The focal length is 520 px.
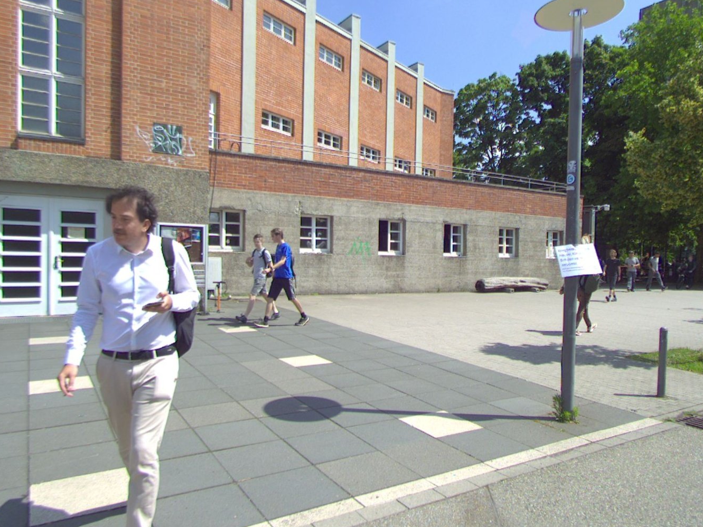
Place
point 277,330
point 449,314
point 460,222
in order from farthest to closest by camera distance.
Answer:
point 460,222 > point 449,314 > point 277,330

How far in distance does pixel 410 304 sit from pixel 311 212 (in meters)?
4.37

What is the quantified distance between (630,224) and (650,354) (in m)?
26.0

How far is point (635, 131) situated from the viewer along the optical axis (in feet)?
27.6

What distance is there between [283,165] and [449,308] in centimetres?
648

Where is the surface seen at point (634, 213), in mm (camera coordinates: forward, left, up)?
(31331, -17074, 2889)

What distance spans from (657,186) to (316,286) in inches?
414

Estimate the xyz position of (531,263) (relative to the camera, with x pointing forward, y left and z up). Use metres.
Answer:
(21.91, -7.58, 0.02)

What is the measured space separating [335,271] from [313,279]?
0.80m

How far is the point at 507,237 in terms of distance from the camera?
2248 cm

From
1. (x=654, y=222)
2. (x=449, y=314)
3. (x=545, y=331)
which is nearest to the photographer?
(x=545, y=331)

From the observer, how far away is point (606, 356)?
8.02 m

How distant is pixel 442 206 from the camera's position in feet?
63.0

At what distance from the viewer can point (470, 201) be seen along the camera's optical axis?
2000 centimetres

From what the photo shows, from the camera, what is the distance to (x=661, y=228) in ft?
119

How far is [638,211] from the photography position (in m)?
30.1

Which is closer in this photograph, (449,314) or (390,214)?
(449,314)

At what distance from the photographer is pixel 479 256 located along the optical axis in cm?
2029

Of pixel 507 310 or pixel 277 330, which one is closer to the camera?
pixel 277 330

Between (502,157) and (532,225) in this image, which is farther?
(502,157)

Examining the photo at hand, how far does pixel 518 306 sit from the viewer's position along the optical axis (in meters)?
15.0

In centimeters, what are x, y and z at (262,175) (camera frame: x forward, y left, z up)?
(1559, 264, 252)

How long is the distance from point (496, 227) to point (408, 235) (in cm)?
440
